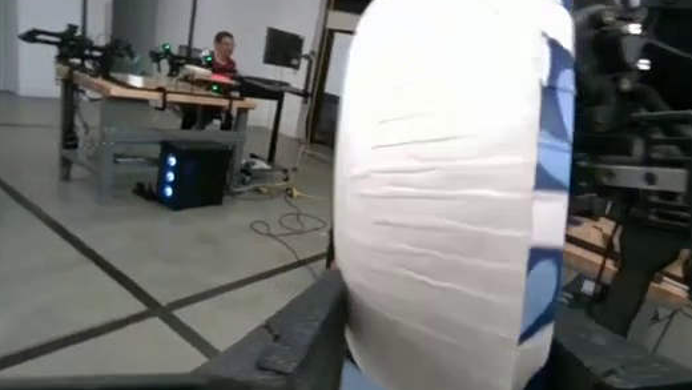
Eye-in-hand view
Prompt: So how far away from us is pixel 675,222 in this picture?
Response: 0.188 metres.

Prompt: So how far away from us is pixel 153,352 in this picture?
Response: 1.890 metres.

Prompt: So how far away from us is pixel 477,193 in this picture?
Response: 0.067 metres.

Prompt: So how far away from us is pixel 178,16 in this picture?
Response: 4.936 metres.

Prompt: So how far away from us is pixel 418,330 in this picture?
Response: 0.079 metres.

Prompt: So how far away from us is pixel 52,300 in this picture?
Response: 2.108 metres.

